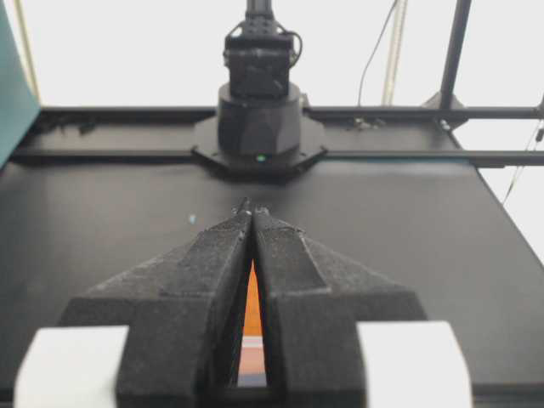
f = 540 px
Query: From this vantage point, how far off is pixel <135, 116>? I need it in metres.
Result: 0.871 m.
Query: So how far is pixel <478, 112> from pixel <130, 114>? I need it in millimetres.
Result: 573 mm.
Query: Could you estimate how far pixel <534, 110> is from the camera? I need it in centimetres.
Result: 90.4 cm.
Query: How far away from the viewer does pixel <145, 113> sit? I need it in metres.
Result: 0.869 m.
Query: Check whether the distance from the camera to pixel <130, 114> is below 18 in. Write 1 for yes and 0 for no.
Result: 0
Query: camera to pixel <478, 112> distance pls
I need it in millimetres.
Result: 898 mm.
